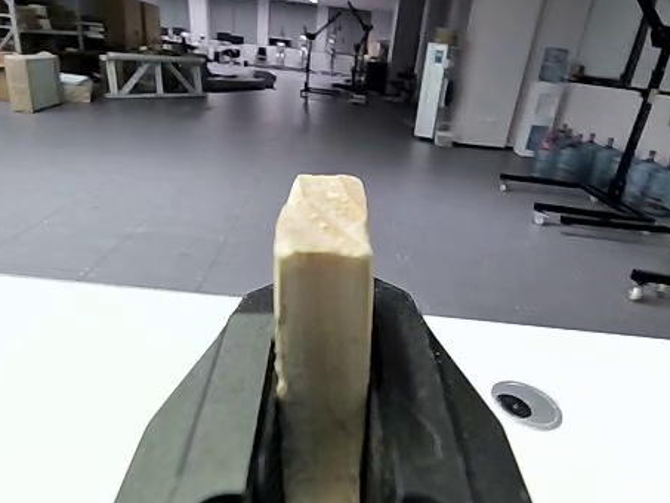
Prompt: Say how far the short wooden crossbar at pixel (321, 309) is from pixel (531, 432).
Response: Straight line: 37.1 centimetres.

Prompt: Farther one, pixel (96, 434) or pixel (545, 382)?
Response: Pixel (545, 382) is further.

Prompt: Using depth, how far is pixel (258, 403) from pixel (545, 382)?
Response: My estimate is 43.3 centimetres.

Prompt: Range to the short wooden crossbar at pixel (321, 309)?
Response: Around 6.1 centimetres.

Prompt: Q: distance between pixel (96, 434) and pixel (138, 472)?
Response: It's about 32.3 centimetres.

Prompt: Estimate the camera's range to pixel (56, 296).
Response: It's 47.3 centimetres away.

